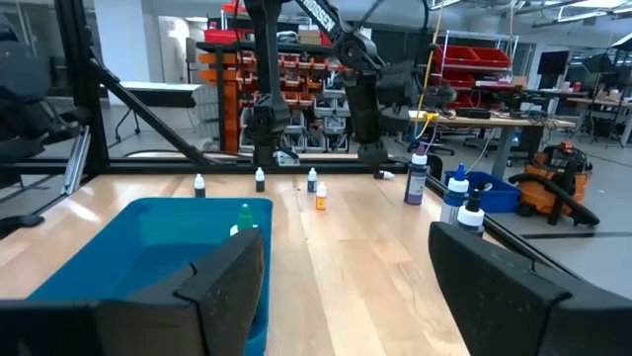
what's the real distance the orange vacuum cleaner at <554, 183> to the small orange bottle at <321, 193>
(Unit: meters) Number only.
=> 2.731
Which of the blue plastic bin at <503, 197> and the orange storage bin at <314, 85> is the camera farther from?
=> blue plastic bin
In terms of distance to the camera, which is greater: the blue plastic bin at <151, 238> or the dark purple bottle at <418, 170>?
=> dark purple bottle
